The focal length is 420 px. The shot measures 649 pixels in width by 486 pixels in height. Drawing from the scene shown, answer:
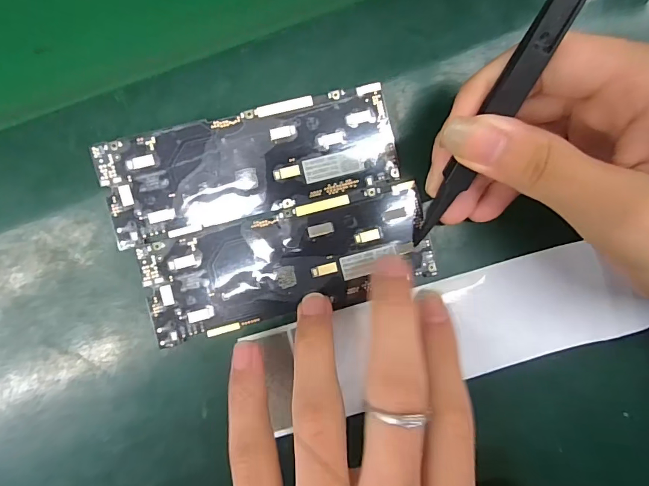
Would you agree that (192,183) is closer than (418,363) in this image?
No

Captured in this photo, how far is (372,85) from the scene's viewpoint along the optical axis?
181 millimetres

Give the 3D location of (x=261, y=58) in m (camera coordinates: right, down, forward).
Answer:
(-0.028, -0.081, 0.180)

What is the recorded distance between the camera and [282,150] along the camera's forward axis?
0.181 meters

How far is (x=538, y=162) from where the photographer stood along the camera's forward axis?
0.140 m

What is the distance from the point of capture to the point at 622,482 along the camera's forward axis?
0.215m

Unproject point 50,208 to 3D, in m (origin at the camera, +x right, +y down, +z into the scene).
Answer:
(-0.117, -0.015, 0.179)

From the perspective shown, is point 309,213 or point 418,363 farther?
point 309,213

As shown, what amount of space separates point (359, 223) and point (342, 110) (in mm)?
50

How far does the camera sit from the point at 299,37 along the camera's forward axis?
0.593 ft

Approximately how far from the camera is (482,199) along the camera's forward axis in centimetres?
18.0

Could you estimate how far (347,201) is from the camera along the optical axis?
0.186m

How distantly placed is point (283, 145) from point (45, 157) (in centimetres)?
10.0

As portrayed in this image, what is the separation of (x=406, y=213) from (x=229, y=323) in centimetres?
9.1

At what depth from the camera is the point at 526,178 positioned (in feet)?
0.471

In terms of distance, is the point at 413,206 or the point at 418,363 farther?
the point at 413,206

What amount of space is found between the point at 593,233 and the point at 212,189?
14.4 cm

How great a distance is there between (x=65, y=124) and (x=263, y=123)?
8.4cm

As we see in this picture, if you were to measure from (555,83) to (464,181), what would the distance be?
45mm

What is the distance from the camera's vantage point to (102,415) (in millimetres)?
186

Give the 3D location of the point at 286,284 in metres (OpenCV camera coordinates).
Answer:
(-0.017, 0.018, 0.185)
